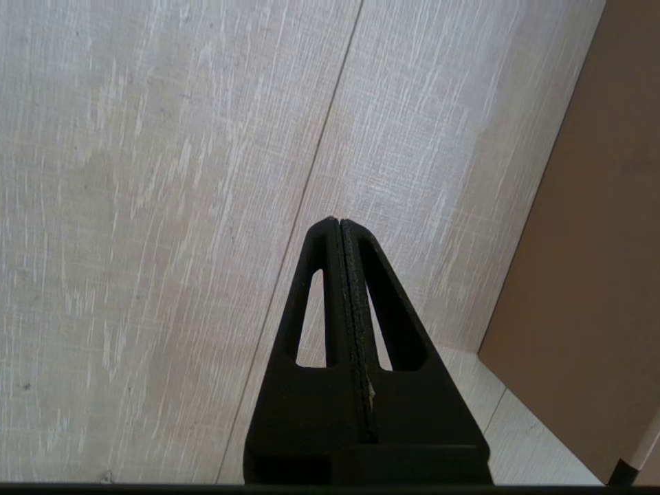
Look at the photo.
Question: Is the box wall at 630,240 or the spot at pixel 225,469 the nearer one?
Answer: The box wall at 630,240 and the spot at pixel 225,469 differ in depth, and the closer of them is the box wall at 630,240.

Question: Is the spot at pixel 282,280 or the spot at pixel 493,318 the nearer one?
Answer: The spot at pixel 282,280 and the spot at pixel 493,318 differ in depth, and the closer of them is the spot at pixel 282,280.

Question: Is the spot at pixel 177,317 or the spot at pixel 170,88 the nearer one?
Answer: The spot at pixel 177,317 and the spot at pixel 170,88 differ in depth, and the closer of them is the spot at pixel 170,88.

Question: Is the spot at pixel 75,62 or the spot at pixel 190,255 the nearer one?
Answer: The spot at pixel 75,62 and the spot at pixel 190,255 differ in depth, and the closer of them is the spot at pixel 75,62.

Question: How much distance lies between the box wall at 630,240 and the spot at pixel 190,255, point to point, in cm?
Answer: The Euclidean distance from the box wall at 630,240 to the spot at pixel 190,255 measures 23.5 centimeters.

